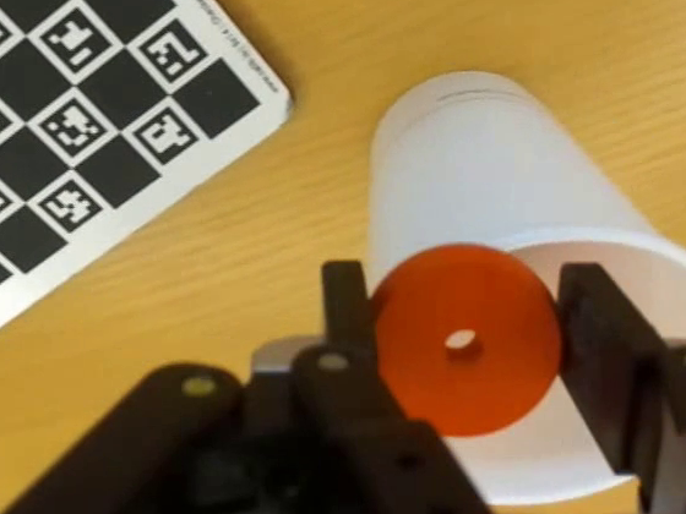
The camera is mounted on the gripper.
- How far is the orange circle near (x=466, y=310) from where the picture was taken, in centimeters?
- 16.6 centimeters.
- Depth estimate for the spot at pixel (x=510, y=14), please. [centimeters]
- 27.4 centimeters.
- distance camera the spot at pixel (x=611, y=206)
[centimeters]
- 20.0 centimeters.
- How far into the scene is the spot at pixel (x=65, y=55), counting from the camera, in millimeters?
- 258 millimeters.
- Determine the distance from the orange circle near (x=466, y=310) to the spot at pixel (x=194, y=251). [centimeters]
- 17.0 centimeters.
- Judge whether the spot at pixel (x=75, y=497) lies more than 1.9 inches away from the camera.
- Yes.
